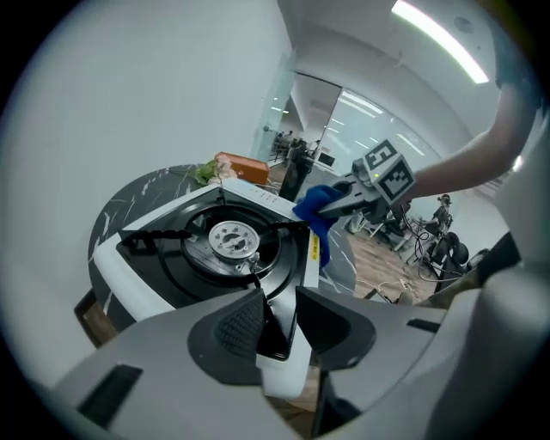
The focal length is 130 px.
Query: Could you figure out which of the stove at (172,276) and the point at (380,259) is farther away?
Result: the point at (380,259)
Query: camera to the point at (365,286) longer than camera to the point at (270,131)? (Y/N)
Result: N
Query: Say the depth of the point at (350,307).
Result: 6.5 cm.
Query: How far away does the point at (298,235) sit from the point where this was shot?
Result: Roughly 22.3 cm from the viewpoint.
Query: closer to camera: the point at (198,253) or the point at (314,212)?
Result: The point at (198,253) is closer.
